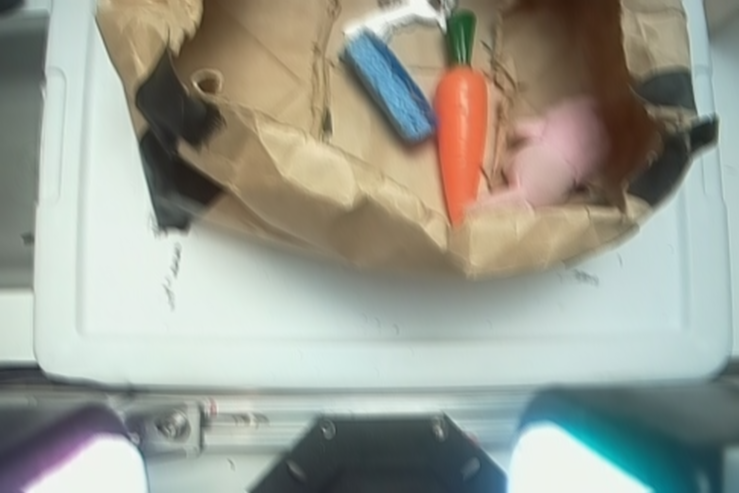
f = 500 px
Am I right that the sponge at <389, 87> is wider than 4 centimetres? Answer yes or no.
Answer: No.
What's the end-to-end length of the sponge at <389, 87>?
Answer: Roughly 7.3 centimetres.
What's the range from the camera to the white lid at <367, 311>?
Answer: Roughly 29.6 centimetres.
